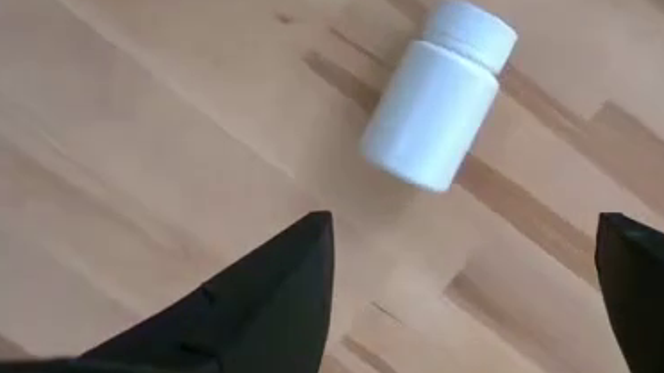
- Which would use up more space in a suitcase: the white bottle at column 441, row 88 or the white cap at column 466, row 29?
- the white bottle
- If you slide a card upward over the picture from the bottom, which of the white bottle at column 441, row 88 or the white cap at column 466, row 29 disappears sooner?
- the white bottle
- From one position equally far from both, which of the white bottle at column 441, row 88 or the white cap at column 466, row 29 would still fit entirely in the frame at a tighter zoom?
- the white cap
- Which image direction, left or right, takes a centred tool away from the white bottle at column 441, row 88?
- left
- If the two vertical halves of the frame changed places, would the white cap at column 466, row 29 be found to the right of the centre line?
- no
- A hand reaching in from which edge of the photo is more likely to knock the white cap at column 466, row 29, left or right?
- right
